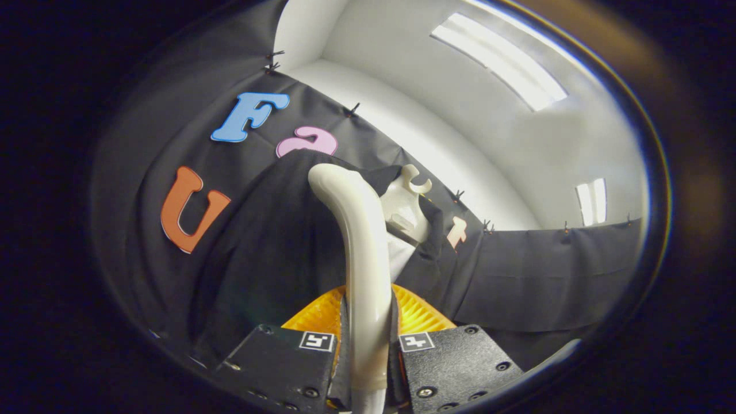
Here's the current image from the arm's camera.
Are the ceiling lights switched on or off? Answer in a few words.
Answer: Switched on
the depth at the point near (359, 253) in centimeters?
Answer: Approximately 11.5 centimetres.
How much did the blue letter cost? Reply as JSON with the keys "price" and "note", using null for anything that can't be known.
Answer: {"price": null, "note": "The photo doesn't show what the letter cost."}
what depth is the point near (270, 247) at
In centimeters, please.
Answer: Around 17.5 centimetres.
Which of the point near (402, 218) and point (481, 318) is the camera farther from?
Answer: point (481, 318)
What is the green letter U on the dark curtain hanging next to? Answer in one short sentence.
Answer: The letter U isn't green but orange, and it hangs near a letter F.
